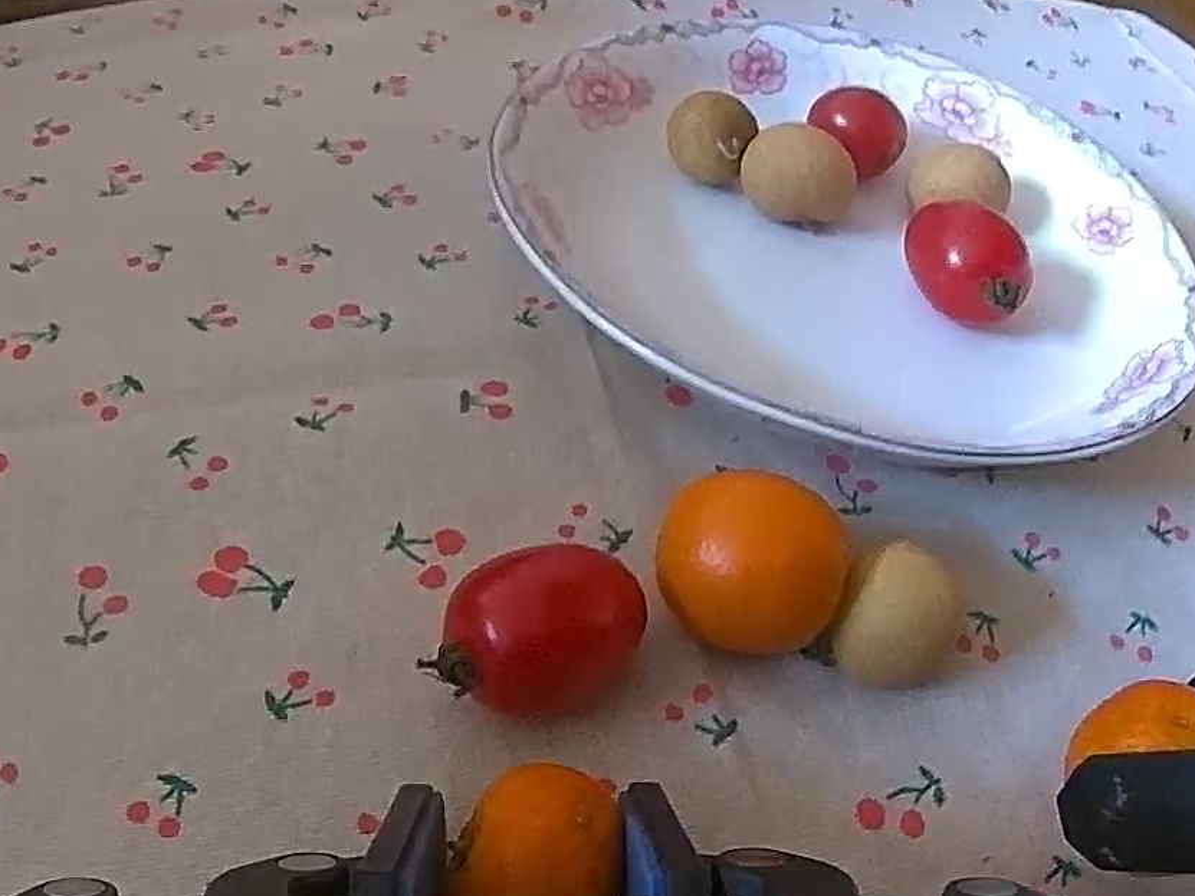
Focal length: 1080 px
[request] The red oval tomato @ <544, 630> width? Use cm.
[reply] It's about 3.7 centimeters across.
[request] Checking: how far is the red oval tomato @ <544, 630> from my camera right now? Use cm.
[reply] The camera is 17.5 centimeters from the red oval tomato @ <544, 630>.
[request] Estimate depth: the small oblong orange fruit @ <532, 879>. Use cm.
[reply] Maybe 13.7 centimeters.
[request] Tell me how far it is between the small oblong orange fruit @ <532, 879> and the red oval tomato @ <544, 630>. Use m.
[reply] The distance is about 0.049 meters.
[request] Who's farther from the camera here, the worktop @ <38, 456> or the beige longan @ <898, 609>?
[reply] I think the worktop.
